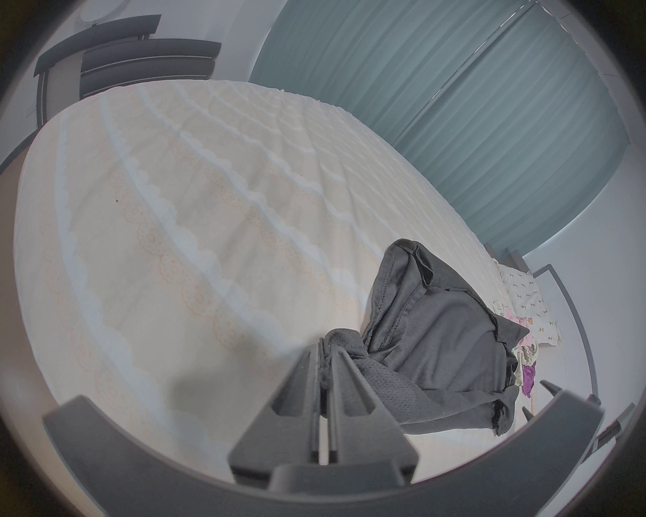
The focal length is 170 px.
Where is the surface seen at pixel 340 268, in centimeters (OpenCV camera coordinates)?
(1.8, 0.9, 16.5)

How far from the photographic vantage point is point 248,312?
0.343ft

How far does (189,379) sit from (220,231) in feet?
0.33

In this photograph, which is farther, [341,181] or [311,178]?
[341,181]

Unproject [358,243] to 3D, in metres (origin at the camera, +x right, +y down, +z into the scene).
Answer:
(0.042, -0.017, 0.199)

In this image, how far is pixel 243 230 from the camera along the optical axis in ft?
0.44

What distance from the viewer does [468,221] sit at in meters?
1.28

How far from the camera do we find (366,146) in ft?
1.72

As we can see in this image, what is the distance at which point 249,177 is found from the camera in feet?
0.55

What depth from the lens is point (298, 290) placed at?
13.2 cm

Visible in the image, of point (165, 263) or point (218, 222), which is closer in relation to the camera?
point (165, 263)

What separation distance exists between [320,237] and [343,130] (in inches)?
21.59

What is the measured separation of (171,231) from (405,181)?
62.6 centimetres

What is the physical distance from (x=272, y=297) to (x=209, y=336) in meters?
0.05

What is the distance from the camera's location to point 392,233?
0.26 meters

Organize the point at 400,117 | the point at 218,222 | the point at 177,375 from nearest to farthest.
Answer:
the point at 177,375, the point at 218,222, the point at 400,117

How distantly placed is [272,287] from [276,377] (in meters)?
0.06

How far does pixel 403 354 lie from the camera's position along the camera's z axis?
0.14m

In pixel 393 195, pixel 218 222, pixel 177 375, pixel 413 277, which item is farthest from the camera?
pixel 393 195

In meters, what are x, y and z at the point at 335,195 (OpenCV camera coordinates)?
(0.019, -0.086, 0.230)

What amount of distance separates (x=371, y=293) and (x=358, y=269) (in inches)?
1.10

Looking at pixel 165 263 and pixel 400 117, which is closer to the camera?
pixel 165 263

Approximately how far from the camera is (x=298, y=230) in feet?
0.54
